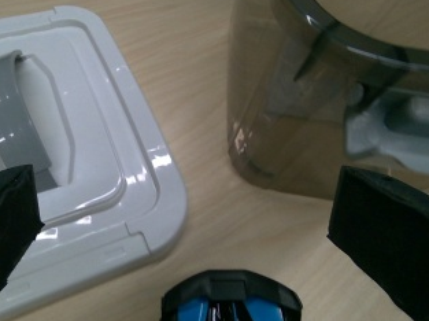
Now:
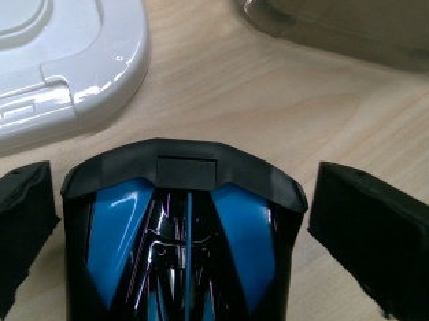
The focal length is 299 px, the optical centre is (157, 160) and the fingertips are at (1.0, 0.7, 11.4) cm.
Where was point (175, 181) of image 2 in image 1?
[222, 295]
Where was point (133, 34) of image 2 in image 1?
[179, 198]
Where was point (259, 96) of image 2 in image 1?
[260, 228]
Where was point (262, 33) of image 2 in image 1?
[256, 186]
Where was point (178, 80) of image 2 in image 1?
[207, 221]
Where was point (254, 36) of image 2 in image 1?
[250, 187]
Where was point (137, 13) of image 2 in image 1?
[179, 183]
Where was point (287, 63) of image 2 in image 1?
[274, 204]
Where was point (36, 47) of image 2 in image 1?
[119, 209]
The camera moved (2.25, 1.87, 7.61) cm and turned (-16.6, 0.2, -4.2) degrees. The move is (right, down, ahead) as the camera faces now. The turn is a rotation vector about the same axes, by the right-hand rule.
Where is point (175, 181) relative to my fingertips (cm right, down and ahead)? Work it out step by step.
Same point in image 1: (222, 295)
Lens distortion: small
With the camera's turn undone = (222, 295) rotated by (16.6, -0.2, 4.2) degrees = (209, 204)
Shift in x = 209 - 175 = 34 px
Pixels from centre = 209 - 157 = 52 px
Depth = (focal length · move right - pixels from centre · move ahead) / shift = (299 · 2.25 - 52 · 7.61) / 34 = (672.75 - 395.72) / 34 = 277.03 / 34 = 8.1 cm
Right of the camera = (x - centre x) · depth / focal length = (175 - 157) · 8.1 / 299 = 0.5 cm
Down from the camera = (y - centre y) · depth / focal length = (181 - 160) · 8.1 / 299 = 0.6 cm
Offset = (right, down, depth) - fingertips = (0.5, 0.6, 8.1) - (1.0, 0.7, 11.4) = (-0.5, -0.1, -3.3) cm
Would closing now pinch that exact spot? maybe
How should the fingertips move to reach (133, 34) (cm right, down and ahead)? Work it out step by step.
Same point in image 1: (179, 198)
Lens distortion: small
With the camera's turn undone = (179, 198) rotated by (16.6, -0.2, 4.2) degrees = (178, 112)
Shift in y = 112 - 34 = 78 px
Pixels from centre = 112 - 160 = -48 px
Depth = (focal length · move down - pixels from centre · move ahead) / shift = (299 · 1.87 - (-48) · 7.61) / 78 = (559.13 - (-365.28)) / 78 = 924.41 / 78 = 11.9 cm
Right of the camera = (x - centre x) · depth / focal length = (133 - 157) · 11.9 / 299 = -1.0 cm
Down from the camera = (y - centre y) · depth / focal length = (34 - 160) · 11.9 / 299 = -5.0 cm
Offset = (right, down, depth) - fingertips = (-1.0, -5.0, 11.9) - (1.0, 0.7, 11.4) = (-2.0, -5.7, 0.5) cm
Would closing now pinch that exact spot? no
